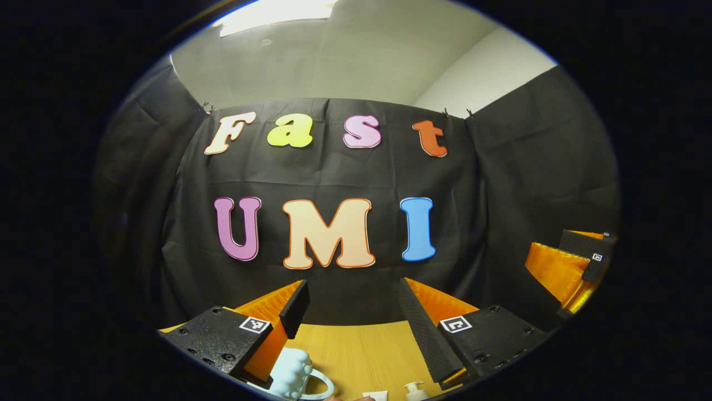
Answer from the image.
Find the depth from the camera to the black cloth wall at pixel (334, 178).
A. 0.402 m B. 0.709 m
B. 0.709 m

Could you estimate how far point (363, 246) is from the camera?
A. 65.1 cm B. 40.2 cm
A. 65.1 cm

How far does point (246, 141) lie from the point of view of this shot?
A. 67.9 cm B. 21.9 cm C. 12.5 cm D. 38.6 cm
A. 67.9 cm

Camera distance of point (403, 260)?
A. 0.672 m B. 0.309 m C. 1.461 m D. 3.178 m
A. 0.672 m

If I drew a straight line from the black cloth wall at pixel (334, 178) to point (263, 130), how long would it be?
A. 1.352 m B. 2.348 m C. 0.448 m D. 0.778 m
C. 0.448 m

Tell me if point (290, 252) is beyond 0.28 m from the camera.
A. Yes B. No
A. Yes

